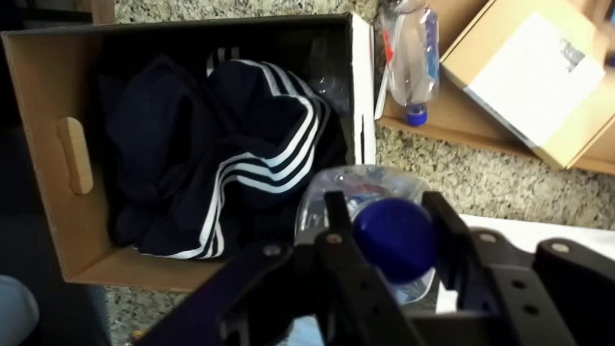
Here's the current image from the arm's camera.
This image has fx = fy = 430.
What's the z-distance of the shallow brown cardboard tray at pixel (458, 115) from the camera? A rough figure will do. Approx. 644 millimetres.
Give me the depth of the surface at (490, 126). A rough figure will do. Approx. 640 millimetres.
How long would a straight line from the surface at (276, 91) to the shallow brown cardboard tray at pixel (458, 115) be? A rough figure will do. Approx. 309 millimetres.
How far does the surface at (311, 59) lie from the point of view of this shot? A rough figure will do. Approx. 564 millimetres.
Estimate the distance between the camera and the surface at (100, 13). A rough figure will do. Approx. 1645 millimetres.
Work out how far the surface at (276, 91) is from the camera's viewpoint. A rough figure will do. Approx. 485 millimetres.
